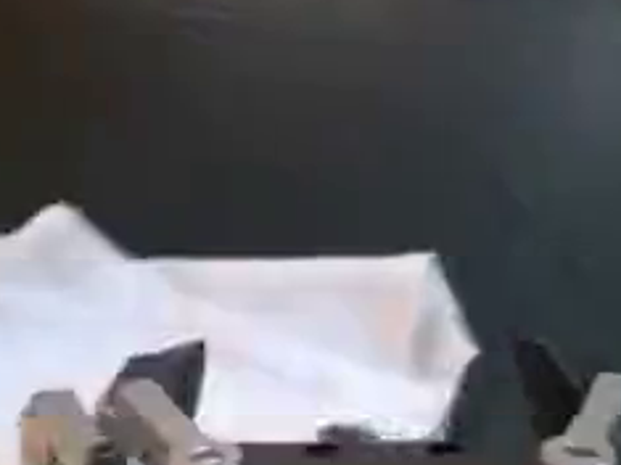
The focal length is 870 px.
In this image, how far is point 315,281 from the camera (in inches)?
13.94

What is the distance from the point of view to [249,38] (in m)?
0.515

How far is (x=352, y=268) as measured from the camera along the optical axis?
1.175 feet

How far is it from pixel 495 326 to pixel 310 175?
121mm

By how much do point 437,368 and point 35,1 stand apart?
384 millimetres

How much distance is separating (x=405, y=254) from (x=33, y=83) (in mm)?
246

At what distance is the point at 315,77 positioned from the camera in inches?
18.92

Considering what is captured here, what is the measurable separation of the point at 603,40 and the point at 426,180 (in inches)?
6.95

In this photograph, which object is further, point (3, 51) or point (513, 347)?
point (3, 51)

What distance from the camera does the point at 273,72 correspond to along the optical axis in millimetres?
486

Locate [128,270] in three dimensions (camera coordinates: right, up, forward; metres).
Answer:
(-0.075, -0.015, 0.361)

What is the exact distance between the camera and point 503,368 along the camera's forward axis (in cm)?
33.2

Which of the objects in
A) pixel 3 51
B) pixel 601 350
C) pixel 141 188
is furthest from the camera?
pixel 3 51

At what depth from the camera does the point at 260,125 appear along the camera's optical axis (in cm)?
45.0

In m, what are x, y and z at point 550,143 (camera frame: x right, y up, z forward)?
(0.122, 0.045, 0.433)

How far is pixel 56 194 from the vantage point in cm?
41.3

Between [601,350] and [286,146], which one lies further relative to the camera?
[286,146]

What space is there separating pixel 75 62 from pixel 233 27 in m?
0.098

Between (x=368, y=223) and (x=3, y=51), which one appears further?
(x=3, y=51)

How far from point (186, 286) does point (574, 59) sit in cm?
27.3

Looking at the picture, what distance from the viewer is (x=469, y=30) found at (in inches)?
20.42

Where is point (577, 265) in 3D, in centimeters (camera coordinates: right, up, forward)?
(11.4, -1.4, 37.0)

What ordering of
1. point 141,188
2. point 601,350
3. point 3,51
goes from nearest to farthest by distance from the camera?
point 601,350 → point 141,188 → point 3,51
